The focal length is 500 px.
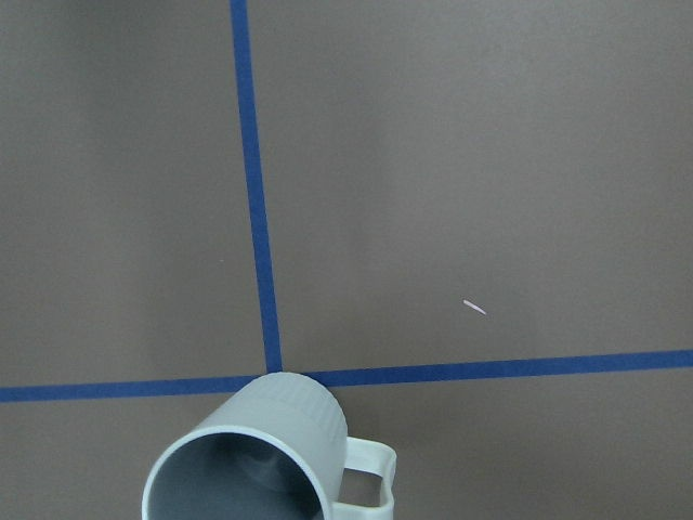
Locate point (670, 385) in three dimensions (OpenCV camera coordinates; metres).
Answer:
(0.184, 0.072, 0.284)

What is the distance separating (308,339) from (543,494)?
0.544 feet

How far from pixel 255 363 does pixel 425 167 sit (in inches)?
6.16

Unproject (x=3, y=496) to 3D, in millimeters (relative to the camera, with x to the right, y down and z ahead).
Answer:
(-227, 157, 328)

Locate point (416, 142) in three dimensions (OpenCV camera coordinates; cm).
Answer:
(4.0, -6.8, 29.2)

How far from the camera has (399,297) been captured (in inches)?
11.70

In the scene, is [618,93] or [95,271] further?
[95,271]

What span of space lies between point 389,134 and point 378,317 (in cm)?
10.8

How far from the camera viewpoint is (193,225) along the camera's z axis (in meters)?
0.307

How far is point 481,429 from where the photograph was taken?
29.6 centimetres

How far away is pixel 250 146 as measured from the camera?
11.88 inches

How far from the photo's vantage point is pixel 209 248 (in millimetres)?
307

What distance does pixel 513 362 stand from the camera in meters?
0.292

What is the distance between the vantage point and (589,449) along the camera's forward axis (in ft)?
0.953

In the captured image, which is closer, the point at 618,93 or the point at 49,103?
the point at 618,93

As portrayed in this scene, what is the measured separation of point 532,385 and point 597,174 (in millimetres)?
126

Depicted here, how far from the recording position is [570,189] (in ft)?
0.935

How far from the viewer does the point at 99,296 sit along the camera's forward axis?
0.315m

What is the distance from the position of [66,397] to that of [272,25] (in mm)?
266

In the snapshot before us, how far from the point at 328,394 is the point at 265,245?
0.097 m
